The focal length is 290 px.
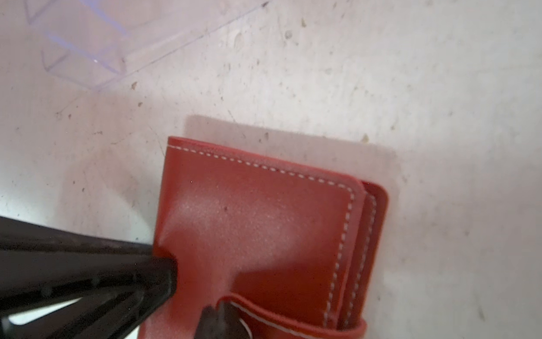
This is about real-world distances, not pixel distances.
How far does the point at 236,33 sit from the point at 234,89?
0.069ft

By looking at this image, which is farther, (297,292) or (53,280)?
(297,292)

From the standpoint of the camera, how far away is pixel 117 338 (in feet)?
0.327

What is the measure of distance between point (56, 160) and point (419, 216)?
0.560 ft

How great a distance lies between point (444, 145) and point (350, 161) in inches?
1.03

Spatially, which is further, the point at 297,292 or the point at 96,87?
the point at 96,87

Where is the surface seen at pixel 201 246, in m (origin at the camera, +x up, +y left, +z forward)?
(-0.027, 0.027, 0.106)

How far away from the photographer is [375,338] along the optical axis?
10.9 centimetres

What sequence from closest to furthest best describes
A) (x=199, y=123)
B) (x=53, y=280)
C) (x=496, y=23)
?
(x=53, y=280), (x=496, y=23), (x=199, y=123)

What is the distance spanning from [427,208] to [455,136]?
22 mm

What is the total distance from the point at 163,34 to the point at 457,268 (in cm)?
13.5

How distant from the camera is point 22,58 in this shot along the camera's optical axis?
5.83 inches

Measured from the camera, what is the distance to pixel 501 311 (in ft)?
0.326

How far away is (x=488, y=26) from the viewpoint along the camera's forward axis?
9.6cm

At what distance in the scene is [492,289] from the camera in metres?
0.099

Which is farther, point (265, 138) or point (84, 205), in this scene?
point (84, 205)

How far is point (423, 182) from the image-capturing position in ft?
0.334

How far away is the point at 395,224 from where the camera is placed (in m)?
0.105

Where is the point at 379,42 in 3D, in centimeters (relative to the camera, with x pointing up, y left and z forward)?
(3.9, -3.4, 10.2)

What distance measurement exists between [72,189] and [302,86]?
12.9 cm

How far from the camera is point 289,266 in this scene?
0.098 m

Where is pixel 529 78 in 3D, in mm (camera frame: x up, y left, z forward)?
(24, -69, 94)

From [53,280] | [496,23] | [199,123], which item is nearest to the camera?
[53,280]
